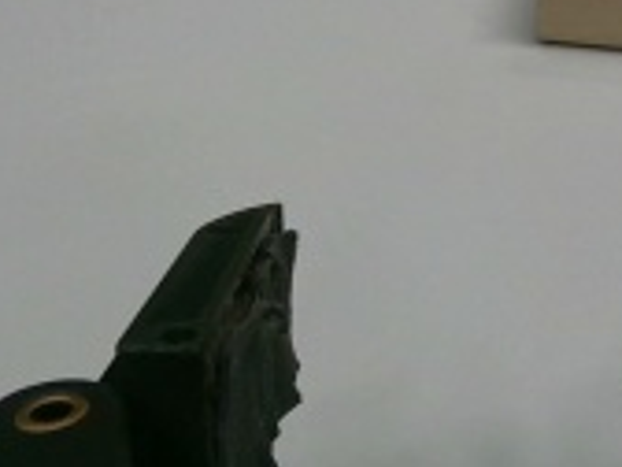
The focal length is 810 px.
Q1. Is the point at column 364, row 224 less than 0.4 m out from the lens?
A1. Yes.

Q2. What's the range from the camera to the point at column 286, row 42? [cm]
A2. Estimated at 30.9 cm.

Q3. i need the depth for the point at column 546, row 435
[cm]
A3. About 18.0 cm from the camera.

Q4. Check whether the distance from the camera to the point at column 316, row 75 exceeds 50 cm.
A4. No.

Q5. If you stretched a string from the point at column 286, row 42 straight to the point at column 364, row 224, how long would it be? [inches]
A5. Roughly 4.1 in.

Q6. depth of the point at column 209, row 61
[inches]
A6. That's 12.0 in.

